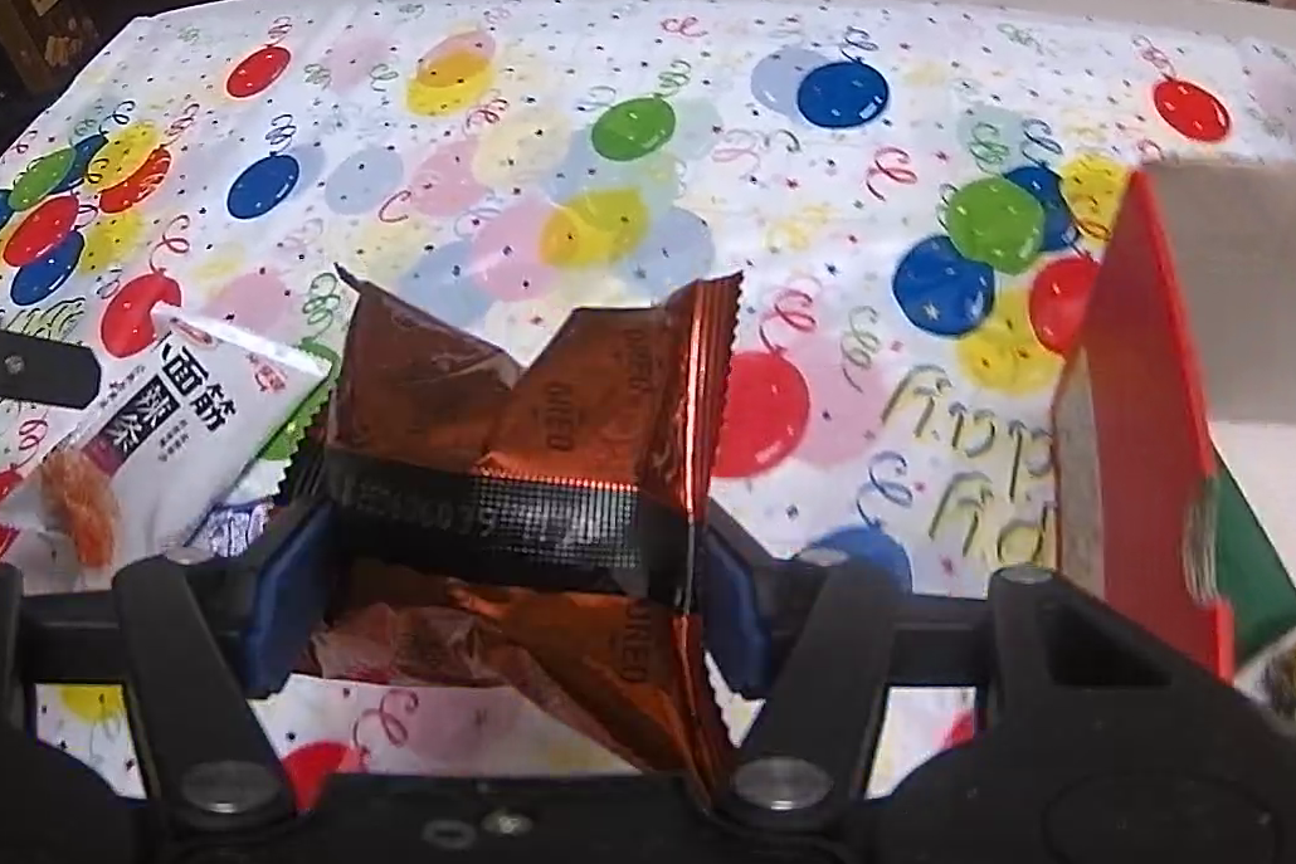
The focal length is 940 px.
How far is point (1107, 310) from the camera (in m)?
0.219
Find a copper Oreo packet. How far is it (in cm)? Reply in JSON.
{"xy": [519, 509], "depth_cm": 12.2}
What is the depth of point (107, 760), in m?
0.264
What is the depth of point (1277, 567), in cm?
20.7
